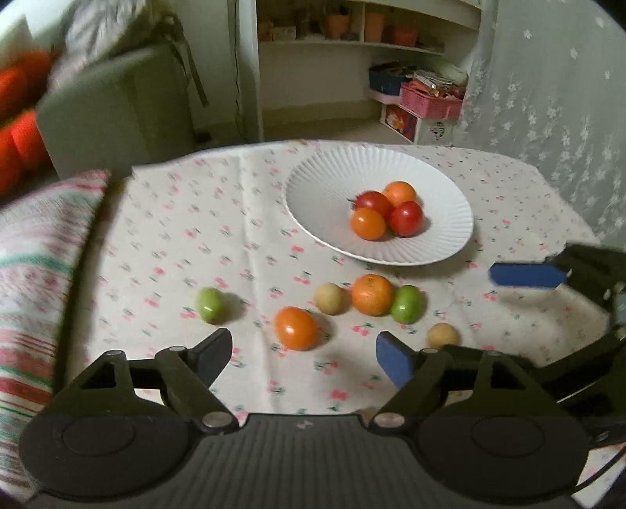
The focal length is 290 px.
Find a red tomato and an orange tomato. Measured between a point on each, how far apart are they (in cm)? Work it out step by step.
Red tomato: pixel (405, 219), depth: about 27.5 cm
Orange tomato: pixel (294, 325), depth: about 22.0 cm
Difference across the image: about 14.2 cm
Depth difference = 27.5 - 22.0 = 5.5 cm
Straight-line distance = sqrt(difference across the image^2 + depth difference^2) = sqrt(14.2^2 + 5.5^2) = 15.2 cm
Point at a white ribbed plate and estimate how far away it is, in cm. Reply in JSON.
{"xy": [318, 188], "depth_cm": 33.0}
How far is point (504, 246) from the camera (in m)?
0.31
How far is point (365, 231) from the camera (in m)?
0.28
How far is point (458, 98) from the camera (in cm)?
98.9
